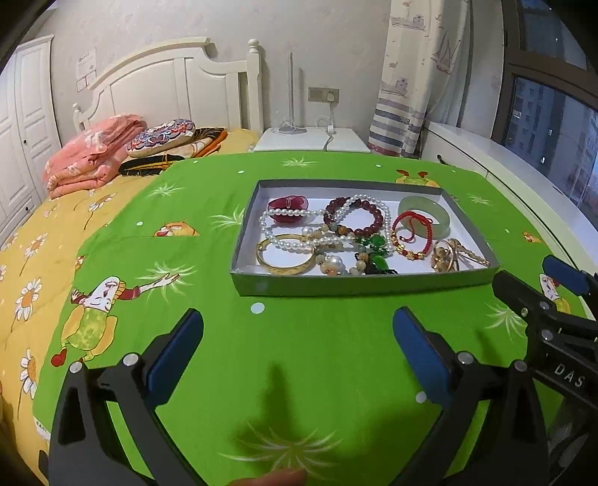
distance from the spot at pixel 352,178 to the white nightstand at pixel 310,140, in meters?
0.748m
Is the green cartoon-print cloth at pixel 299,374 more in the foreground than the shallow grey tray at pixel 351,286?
yes
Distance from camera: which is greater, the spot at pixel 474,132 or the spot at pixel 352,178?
the spot at pixel 474,132
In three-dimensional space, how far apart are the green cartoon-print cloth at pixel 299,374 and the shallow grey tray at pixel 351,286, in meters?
0.087m
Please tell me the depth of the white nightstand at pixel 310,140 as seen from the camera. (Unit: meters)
1.024m
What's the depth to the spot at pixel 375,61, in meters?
0.938m
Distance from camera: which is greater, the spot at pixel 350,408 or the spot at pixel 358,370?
the spot at pixel 358,370
